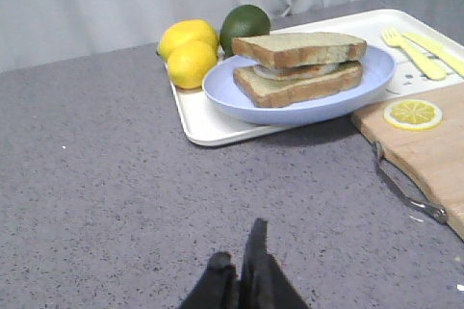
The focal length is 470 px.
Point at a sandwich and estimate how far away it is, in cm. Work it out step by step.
Location: (300, 66)
Opposite edges: (233, 72), (361, 67)
Size in the image = √((361 - 233)² + (72 - 67)²) = 128 px
Physical size ≈ 15.8 cm
Distance = focal length × physical size / size in the image = 470 × 15.8 / 128 = 58.0 cm
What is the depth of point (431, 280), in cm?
34.7
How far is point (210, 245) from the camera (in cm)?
40.1
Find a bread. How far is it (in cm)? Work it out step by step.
Location: (267, 92)
Opposite edges: (239, 88), (359, 82)
Size in the image = √((359 - 239)² + (88 - 82)²) = 120 px
Physical size ≈ 14.2 cm
Distance = focal length × physical size / size in the image = 470 × 14.2 / 120 = 55.6 cm
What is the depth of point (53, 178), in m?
0.51
